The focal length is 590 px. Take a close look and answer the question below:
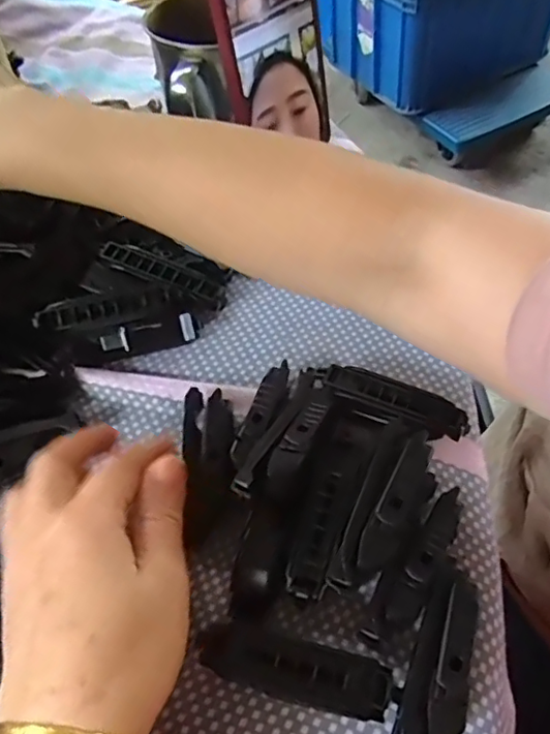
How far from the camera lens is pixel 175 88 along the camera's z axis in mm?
384

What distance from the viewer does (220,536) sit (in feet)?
0.921

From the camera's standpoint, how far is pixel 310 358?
13.29 inches

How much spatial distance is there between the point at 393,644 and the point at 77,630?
0.129 m

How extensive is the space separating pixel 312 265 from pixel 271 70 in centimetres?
18.8

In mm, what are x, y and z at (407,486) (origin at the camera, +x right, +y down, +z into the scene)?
(57, 51, 246)

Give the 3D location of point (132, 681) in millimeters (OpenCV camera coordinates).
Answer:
(-44, 100, 192)

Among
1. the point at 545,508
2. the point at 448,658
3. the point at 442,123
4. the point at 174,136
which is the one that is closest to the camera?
the point at 448,658

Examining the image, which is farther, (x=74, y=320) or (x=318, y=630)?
(x=74, y=320)

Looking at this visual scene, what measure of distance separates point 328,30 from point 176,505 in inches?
77.76

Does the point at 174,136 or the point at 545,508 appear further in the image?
the point at 545,508

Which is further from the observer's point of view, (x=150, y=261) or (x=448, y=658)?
(x=150, y=261)

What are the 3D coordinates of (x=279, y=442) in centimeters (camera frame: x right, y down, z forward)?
(0.3, 3.4, 26.2)

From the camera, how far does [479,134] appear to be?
65.20 inches

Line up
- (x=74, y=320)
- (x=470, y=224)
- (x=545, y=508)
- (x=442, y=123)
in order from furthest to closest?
(x=442, y=123), (x=545, y=508), (x=74, y=320), (x=470, y=224)

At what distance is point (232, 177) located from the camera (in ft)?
0.897

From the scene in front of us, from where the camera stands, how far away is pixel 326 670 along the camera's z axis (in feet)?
0.744

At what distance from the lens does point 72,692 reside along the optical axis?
187 mm

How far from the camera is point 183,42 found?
385 millimetres

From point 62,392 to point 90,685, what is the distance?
17.7 cm

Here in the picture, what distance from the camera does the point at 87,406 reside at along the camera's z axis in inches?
12.99

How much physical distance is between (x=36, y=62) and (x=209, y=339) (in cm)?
36.3

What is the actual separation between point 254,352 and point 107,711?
0.198 metres
